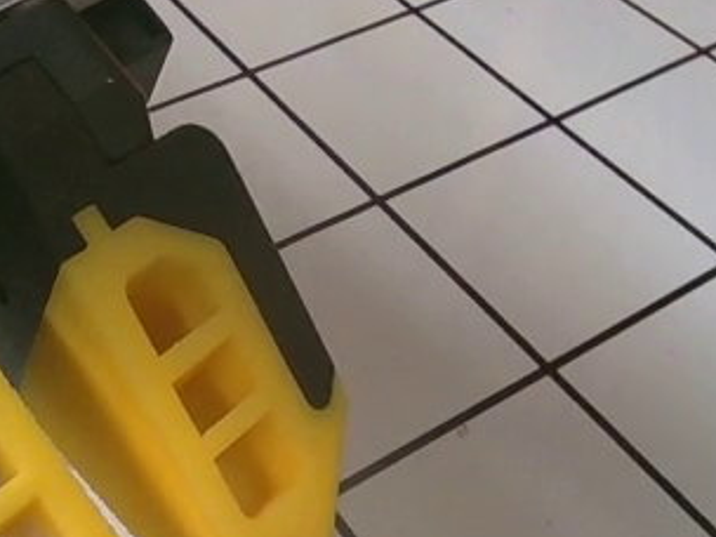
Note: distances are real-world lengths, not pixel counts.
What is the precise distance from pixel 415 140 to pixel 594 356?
12.8 centimetres

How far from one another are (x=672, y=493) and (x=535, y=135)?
0.177 metres

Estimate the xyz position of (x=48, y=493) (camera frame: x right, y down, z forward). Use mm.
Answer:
(-34, 25, 96)

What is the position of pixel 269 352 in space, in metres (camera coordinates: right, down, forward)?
(-0.011, 0.011, 0.118)

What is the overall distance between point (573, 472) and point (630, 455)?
0.071 ft

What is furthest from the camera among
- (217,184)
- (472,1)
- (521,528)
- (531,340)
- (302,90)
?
(472,1)

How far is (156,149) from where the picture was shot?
0.370 feet

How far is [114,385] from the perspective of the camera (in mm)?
109

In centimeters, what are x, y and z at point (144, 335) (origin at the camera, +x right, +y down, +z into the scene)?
(-2.5, 0.8, 10.8)

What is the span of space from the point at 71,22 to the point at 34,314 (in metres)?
0.037

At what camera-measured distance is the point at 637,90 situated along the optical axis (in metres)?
0.465

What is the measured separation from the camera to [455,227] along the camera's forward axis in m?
0.391

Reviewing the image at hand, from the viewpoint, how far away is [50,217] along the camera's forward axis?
0.340ft

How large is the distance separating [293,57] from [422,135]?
78 millimetres

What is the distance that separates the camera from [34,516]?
0.099 m

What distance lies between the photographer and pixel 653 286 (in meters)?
0.382

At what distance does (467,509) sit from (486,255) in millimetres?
114

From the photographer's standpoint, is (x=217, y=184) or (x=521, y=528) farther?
(x=521, y=528)

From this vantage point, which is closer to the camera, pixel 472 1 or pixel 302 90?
pixel 302 90

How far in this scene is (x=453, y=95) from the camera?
1.471 ft

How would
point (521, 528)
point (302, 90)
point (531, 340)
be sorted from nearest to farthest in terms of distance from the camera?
point (521, 528) < point (531, 340) < point (302, 90)

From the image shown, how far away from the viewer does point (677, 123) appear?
45.2 centimetres

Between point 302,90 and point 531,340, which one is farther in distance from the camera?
point 302,90
